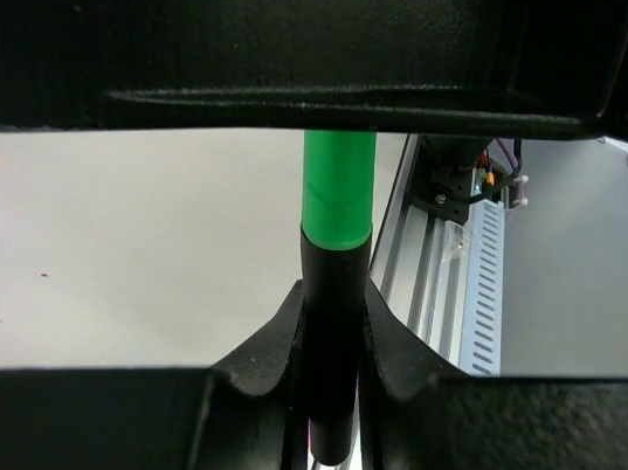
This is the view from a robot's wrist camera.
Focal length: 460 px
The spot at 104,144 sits 38.1 centimeters from the camera.
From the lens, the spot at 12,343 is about 27.5 centimeters away.
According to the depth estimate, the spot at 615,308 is 47.3 centimeters from the camera.
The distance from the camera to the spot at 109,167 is 36.9 centimeters.
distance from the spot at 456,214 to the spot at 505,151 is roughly 17.7 centimeters
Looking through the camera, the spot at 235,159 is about 42.0 centimeters away.
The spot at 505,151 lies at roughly 57.8 centimeters from the camera.
